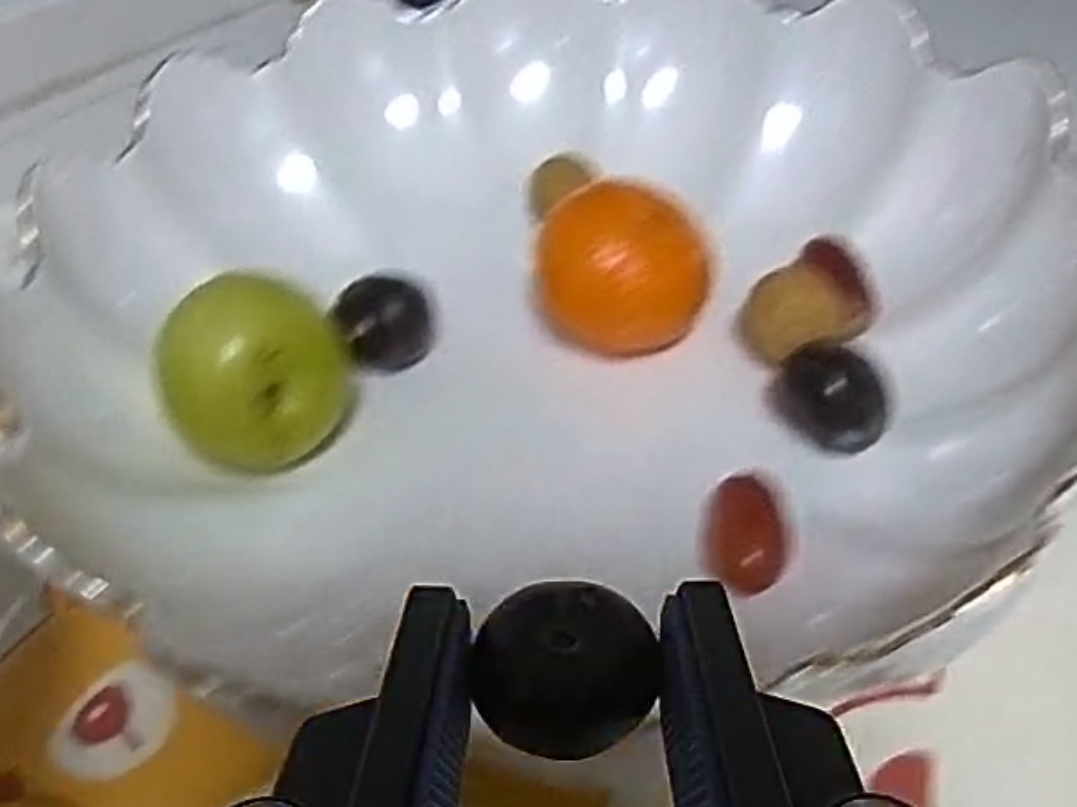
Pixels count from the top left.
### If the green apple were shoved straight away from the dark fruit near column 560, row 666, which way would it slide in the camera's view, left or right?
left

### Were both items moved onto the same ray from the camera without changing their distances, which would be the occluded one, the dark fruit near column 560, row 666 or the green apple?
the green apple

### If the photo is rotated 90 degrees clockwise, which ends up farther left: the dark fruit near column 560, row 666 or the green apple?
the dark fruit

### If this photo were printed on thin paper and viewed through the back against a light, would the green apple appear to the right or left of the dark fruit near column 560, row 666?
right

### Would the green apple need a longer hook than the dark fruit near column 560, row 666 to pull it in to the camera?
yes

